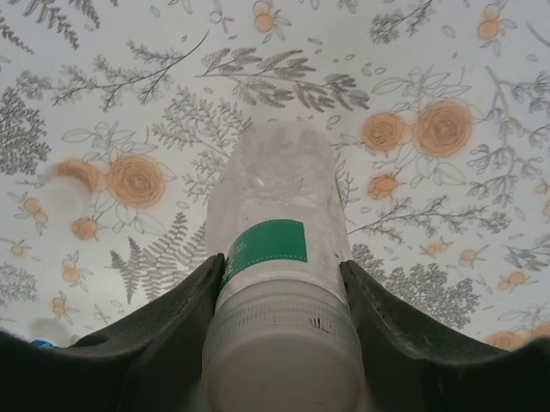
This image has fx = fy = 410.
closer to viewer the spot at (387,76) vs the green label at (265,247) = green label at (265,247)
